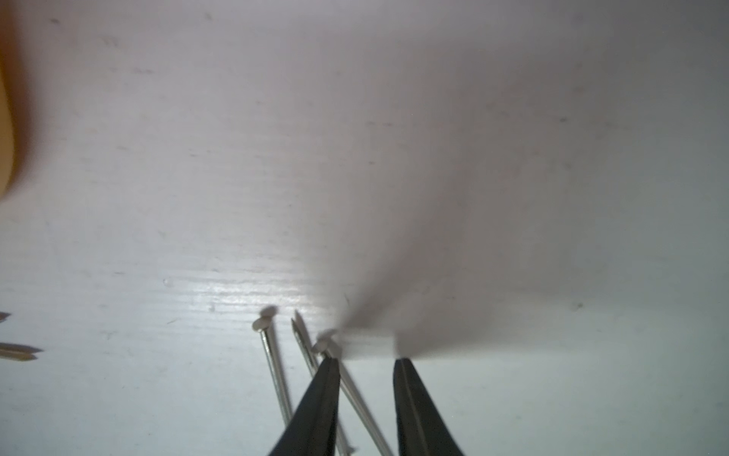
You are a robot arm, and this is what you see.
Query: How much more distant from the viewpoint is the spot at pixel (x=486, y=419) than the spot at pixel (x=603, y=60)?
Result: about 4.1 centimeters
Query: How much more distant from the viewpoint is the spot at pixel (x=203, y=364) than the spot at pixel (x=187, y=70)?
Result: about 3.2 centimeters
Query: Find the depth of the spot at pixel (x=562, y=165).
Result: about 8.3 centimeters
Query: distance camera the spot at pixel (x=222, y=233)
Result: about 8.7 centimeters
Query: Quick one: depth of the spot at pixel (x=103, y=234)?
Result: about 8.7 centimeters
